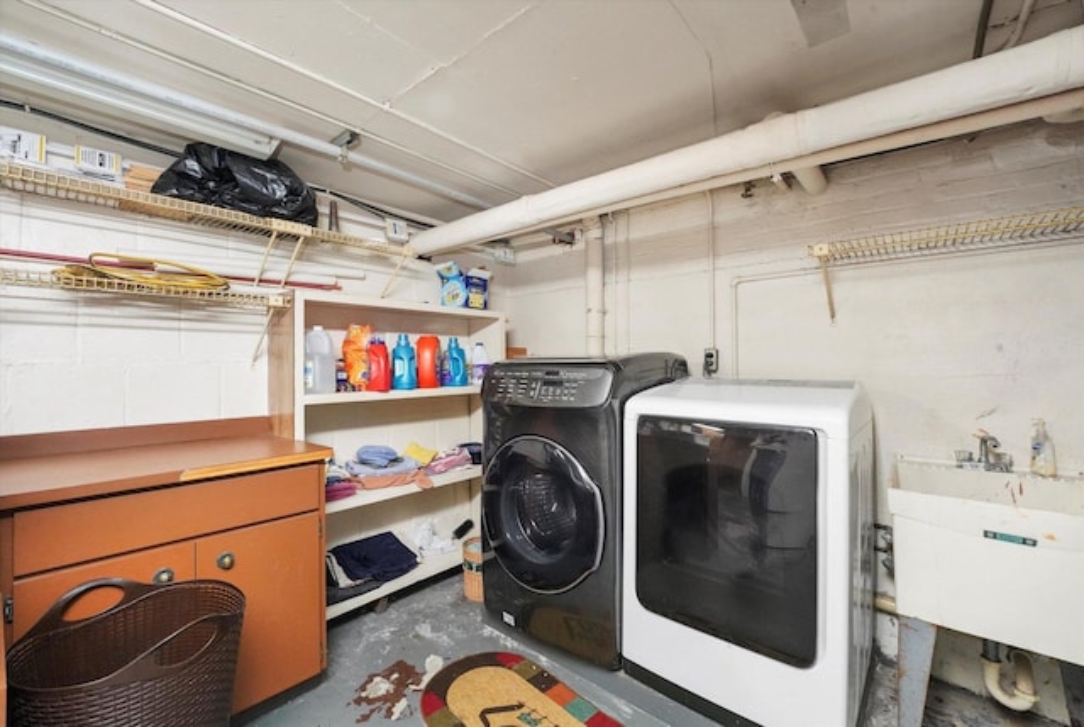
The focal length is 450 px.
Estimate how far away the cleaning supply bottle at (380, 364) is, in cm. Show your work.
Edge pixels: (379, 335), (378, 392)
True span ≈ 28.1 cm
Span in the image = √((379 - 378)² + (392 - 335)²) = 57 px
Depth = focal length × true span / span in the image = 450 × 28.1 / 57 = 221.8 cm
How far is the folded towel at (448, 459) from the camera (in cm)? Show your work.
Edge pixels: (423, 469), (469, 454)
True span ≈ 27.3 cm
Span in the image = √((469 - 423)² + (469 - 454)²) = 48 px
Depth = focal length × true span / span in the image = 450 × 27.3 / 48 = 255.9 cm
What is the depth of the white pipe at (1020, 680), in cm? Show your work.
Edge pixels: (1014, 651), (1014, 711)
True span ≈ 20.3 cm
Span in the image = 711 - 651 = 60 px
Depth = focal length × true span / span in the image = 450 × 20.3 / 60 = 152.2 cm
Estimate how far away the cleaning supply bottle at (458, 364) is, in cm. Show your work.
Edge pixels: (455, 336), (455, 386)
True span ≈ 29.3 cm
Span in the image = 386 - 336 = 50 px
Depth = focal length × true span / span in the image = 450 × 29.3 / 50 = 263.7 cm
